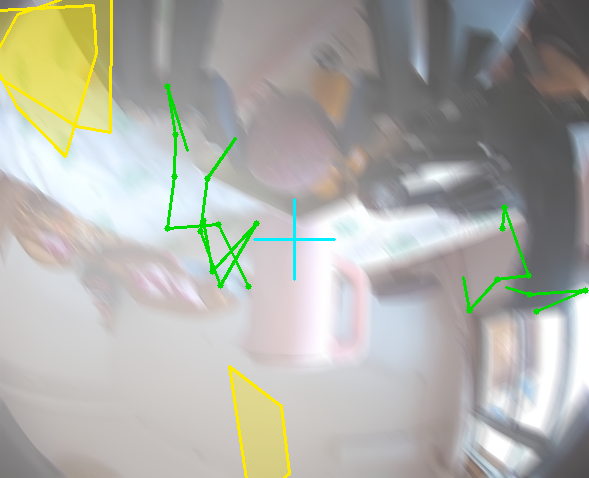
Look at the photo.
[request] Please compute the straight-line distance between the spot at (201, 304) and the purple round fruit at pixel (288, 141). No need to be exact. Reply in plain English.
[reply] As the crow flies, the spot at (201, 304) to the purple round fruit at pixel (288, 141) is 2.7 m.
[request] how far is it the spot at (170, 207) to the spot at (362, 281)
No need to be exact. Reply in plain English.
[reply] The distance separating the spot at (170, 207) and the spot at (362, 281) is roughly 0.3 m.
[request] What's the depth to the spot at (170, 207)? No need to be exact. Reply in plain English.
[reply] In camera coordinates, the spot at (170, 207) has a depth of 0.3 m.
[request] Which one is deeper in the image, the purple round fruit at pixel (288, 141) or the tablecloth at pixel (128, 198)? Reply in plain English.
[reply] Between the tablecloth at pixel (128, 198) and the purple round fruit at pixel (288, 141), the one lying at greater depth is the tablecloth.
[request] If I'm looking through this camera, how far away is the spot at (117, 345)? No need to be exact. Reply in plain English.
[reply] The distance between the lens and the spot at (117, 345) is 2.8 m.
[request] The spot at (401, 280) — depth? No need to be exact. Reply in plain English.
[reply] The spot at (401, 280) has a depth from the camera of 1.7 m.
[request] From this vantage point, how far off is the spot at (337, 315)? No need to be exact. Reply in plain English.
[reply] The spot at (337, 315) appears at a camera distance of 2.2 m.
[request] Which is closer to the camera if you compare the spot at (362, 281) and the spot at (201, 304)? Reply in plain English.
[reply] In the comparison between the spot at (362, 281) and the spot at (201, 304), the closer to the camera is the spot at (362, 281).
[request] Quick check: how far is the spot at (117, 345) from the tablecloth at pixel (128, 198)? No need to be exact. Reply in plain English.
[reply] The Euclidean distance from the spot at (117, 345) to the tablecloth at pixel (128, 198) measures 4.5 m.
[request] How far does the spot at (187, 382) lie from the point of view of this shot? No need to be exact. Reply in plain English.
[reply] The depth of the spot at (187, 382) is 2.3 m.
